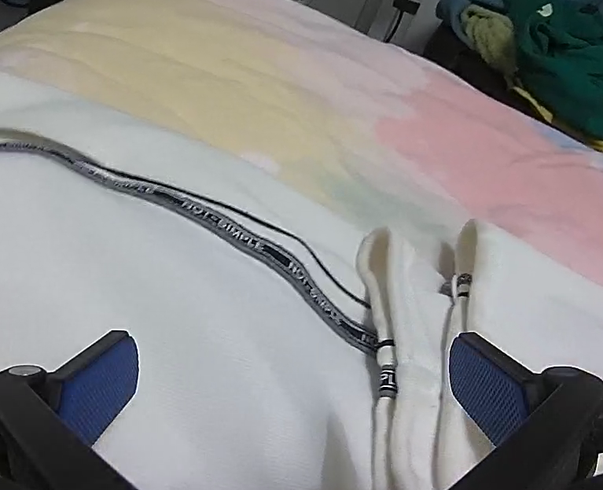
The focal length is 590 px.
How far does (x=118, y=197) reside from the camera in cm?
27.3

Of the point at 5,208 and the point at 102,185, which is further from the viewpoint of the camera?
the point at 102,185

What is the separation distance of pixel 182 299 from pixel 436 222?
269mm

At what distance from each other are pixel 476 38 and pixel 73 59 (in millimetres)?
1334

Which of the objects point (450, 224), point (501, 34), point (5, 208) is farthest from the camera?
point (501, 34)

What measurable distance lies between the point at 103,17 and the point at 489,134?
402 mm

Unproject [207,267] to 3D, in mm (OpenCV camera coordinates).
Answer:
(-41, 10, 258)

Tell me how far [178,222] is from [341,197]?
167 millimetres

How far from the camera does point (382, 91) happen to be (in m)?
0.548

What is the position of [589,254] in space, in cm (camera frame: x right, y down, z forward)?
(26.8, 1.3, 50.2)

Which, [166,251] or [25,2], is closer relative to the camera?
[166,251]

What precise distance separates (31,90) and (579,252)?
466mm

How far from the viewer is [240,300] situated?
9.94 inches

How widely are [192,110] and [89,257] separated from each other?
211 mm

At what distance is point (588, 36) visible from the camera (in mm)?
1433

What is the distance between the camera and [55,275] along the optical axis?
0.217 m

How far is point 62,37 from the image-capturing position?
1.436 ft

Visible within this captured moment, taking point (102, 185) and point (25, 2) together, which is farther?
point (25, 2)

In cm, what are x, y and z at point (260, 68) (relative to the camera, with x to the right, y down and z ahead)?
(-3.5, -15.0, 48.4)

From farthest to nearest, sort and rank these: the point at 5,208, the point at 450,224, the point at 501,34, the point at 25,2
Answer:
1. the point at 25,2
2. the point at 501,34
3. the point at 450,224
4. the point at 5,208

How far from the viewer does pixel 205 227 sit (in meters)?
0.282

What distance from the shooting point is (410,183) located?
47.5 cm

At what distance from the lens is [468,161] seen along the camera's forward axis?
0.539m
